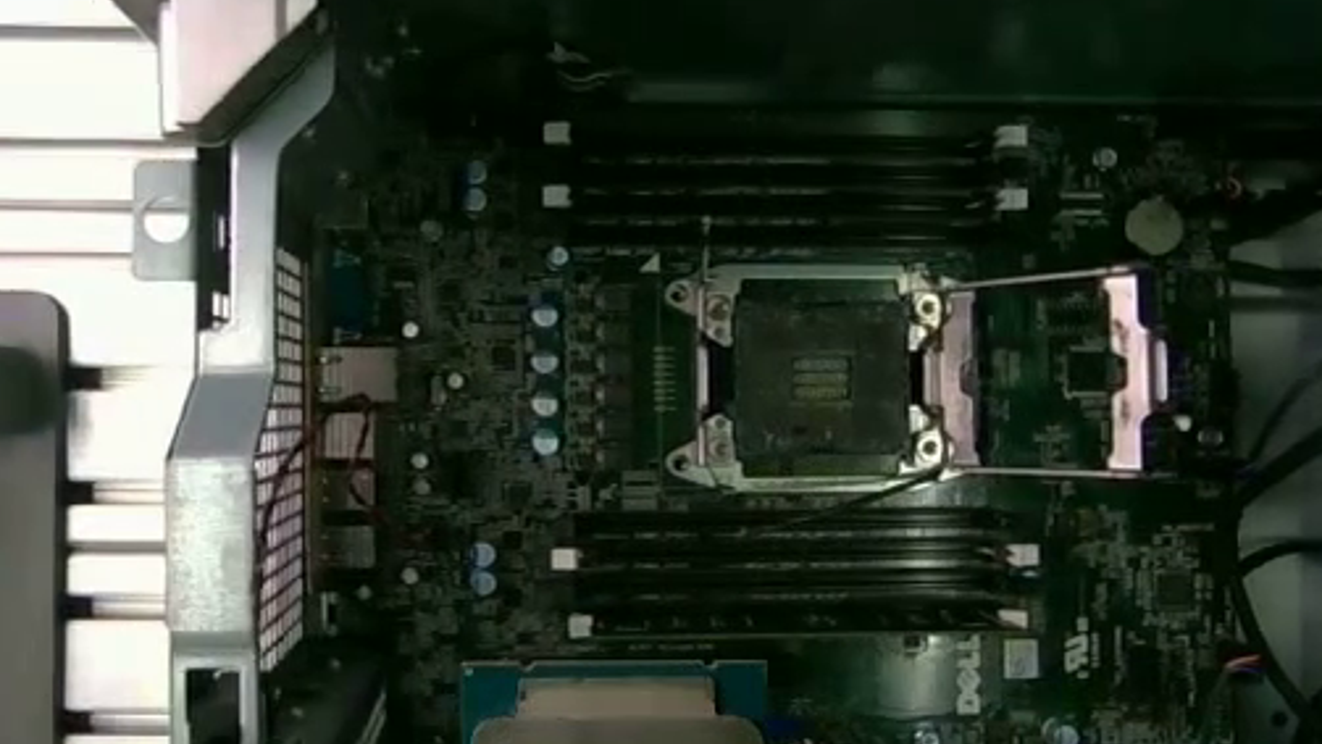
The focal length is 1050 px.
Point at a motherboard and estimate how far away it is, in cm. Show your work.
Location: (858, 406)
Endpoints: (327, 498), (1226, 518)
Apparent size = √((1226 - 327)² + (518 - 498)²) = 899 px
True size ≈ 30.2 cm
Distance from the camera = focal length × true size / apparent size = 1050 × 30.2 / 899 = 35.3 cm
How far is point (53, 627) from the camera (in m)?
0.354
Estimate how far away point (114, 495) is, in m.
0.361
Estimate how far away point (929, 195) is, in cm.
34.8
